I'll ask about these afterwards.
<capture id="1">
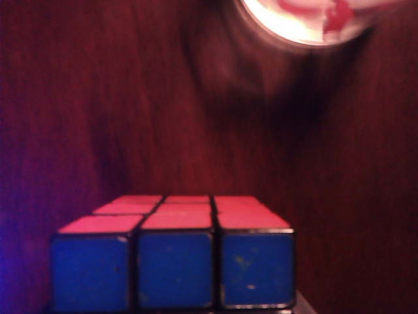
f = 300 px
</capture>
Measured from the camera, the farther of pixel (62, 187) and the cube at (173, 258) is pixel (62, 187).
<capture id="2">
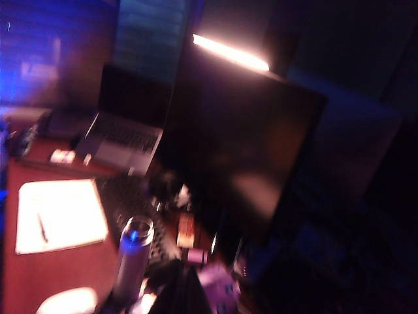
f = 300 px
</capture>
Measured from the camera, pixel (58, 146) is 49.1 in away.
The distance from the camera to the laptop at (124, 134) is 50.7 in.
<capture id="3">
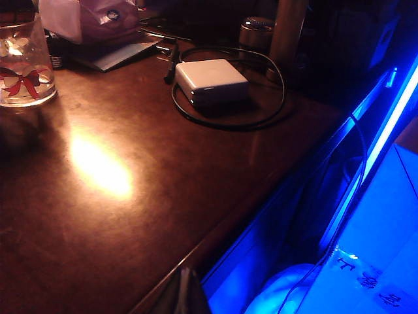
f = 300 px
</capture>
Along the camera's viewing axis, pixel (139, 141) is 12.5 in out.
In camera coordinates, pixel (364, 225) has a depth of 13.9 in.
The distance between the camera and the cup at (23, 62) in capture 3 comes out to 13.1 in.
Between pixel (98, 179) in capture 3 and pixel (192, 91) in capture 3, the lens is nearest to pixel (98, 179) in capture 3.
